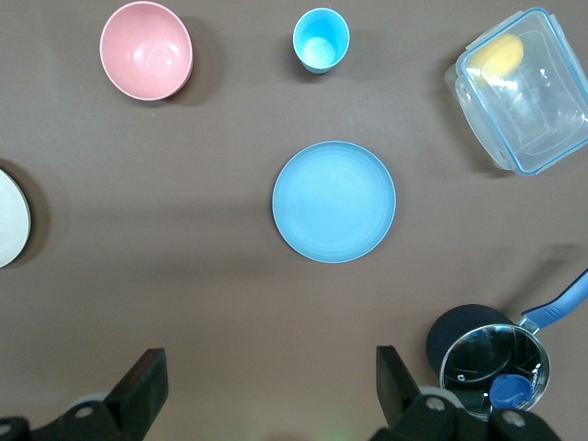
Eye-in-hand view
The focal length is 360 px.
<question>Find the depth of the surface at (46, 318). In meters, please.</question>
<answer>It's about 0.643 meters away.</answer>
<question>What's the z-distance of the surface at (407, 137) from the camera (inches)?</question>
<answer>22.5 inches, roughly.</answer>
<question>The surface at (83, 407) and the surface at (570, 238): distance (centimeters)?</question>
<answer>Roughly 71.6 centimeters in a straight line.</answer>
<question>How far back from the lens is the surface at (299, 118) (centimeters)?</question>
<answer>Somewhere near 57.2 centimeters.</answer>
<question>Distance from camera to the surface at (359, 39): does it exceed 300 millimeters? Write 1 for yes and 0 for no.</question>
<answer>1</answer>
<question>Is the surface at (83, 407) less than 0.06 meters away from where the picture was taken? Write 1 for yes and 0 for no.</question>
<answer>0</answer>
